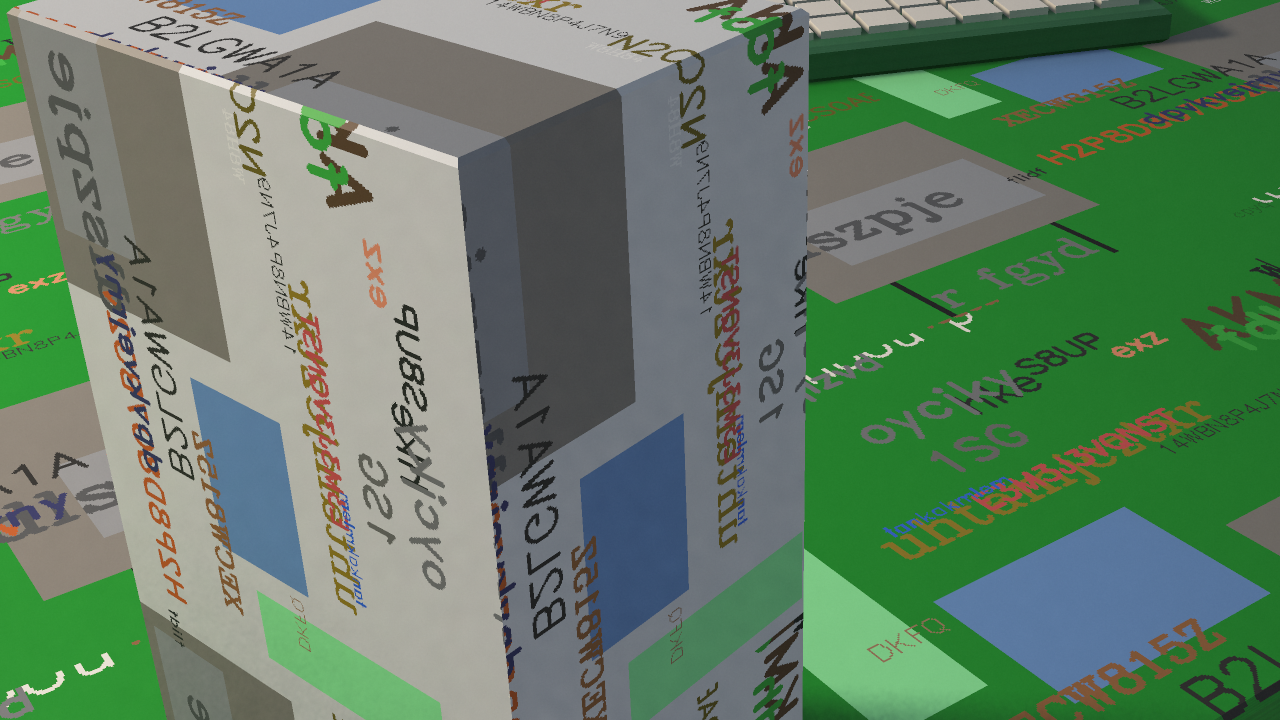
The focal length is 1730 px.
Question: How far into the scene is point (666,309), counting from the camera, in millimeters? Leave out the unit.
Answer: 226

Question: Between point (26,540) and point (342,348), which is at greater depth?
Answer: point (26,540)

Question: Does point (762,629) or point (1102,262) sit farther from the camera?
Answer: point (1102,262)

